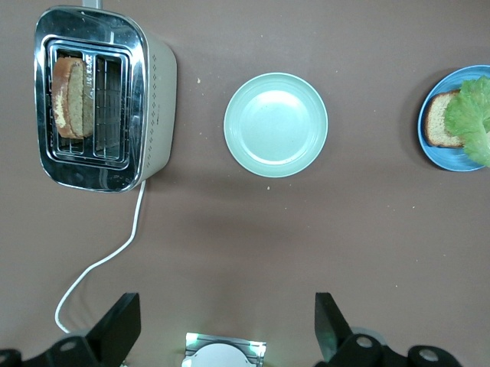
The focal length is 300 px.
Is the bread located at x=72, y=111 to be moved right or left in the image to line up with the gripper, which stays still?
right

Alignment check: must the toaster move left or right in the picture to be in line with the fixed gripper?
right

